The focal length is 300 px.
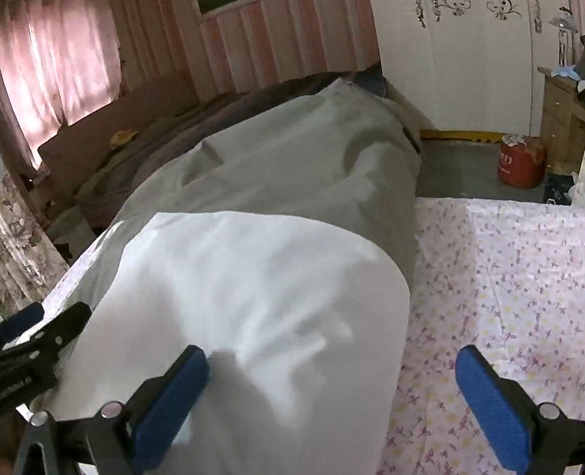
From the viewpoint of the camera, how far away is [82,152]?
1.994 metres

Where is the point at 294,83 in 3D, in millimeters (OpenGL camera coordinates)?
(-15, 1375, -2440)

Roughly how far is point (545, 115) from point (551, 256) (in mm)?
1809

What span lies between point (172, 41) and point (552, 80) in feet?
11.785

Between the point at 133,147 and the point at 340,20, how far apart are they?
210.9 cm

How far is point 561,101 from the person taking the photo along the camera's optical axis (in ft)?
3.153

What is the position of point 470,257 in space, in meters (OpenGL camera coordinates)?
(0.138, -0.014, -0.205)

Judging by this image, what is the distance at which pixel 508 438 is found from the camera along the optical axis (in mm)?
51

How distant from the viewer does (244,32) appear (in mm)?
2591

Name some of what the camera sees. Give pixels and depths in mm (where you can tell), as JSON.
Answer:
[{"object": "grey garment", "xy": [310, 159]}, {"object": "red container", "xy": [521, 161], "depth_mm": 1333}, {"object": "tabletop", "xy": [574, 305], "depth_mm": 138}]

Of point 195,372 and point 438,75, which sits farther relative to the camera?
point 438,75

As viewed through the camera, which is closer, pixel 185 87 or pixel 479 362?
pixel 479 362

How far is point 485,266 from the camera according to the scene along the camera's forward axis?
0.636ft

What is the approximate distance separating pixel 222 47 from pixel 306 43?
94.2cm

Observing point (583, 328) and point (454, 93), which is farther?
point (454, 93)

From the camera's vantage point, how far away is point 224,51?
9.115 feet

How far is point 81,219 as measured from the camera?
1820 mm

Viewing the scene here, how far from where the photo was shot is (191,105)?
123.98 inches
